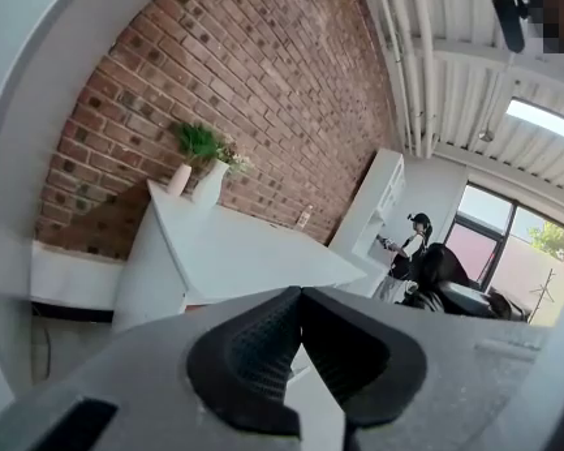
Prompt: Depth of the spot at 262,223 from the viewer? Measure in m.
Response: 1.133 metres from the camera.

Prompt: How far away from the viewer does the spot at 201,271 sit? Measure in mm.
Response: The depth is 389 millimetres.

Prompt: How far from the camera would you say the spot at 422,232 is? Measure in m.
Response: Depth: 2.127 metres.

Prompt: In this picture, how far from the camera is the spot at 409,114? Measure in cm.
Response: Close to 182.8 centimetres.

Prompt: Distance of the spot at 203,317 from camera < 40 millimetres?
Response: no

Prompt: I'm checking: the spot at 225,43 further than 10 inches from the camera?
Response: yes

